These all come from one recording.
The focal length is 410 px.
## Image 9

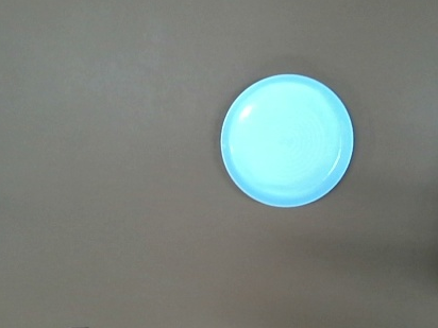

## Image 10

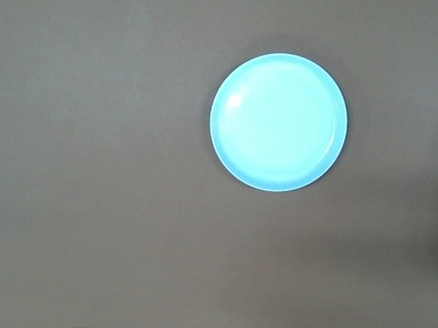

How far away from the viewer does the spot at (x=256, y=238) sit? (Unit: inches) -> 23.7
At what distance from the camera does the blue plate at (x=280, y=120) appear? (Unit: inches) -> 22.6
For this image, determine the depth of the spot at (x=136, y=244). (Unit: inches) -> 24.7
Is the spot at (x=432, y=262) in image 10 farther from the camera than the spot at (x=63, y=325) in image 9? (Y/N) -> N
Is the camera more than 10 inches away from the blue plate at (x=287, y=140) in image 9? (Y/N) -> Y
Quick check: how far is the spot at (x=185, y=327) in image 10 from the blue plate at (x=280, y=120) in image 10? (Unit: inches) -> 13.8
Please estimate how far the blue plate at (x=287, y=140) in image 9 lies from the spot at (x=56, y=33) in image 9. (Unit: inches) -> 14.6
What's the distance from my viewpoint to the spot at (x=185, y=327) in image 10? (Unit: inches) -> 24.8
